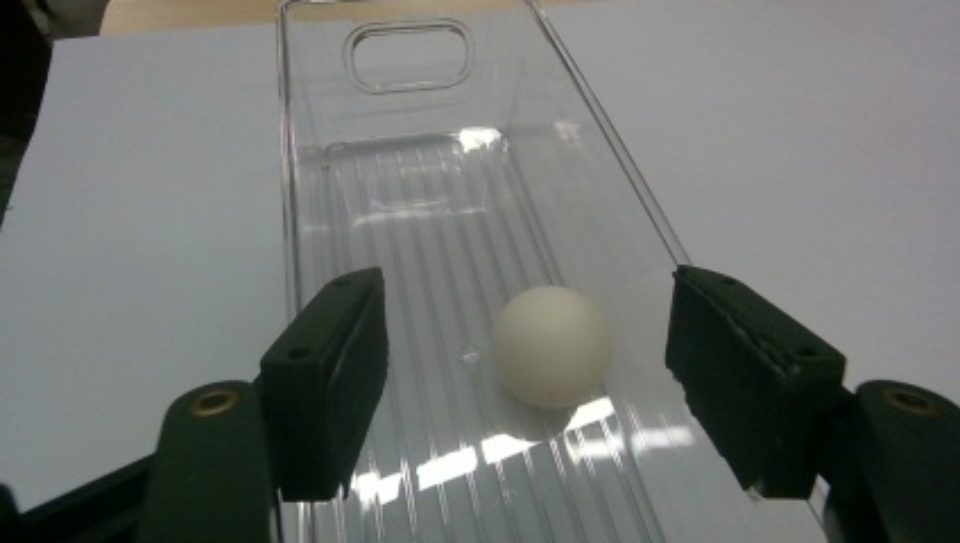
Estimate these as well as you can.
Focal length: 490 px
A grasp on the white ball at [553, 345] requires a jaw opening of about 4 centimeters.
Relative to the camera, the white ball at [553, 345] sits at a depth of 16 centimeters.
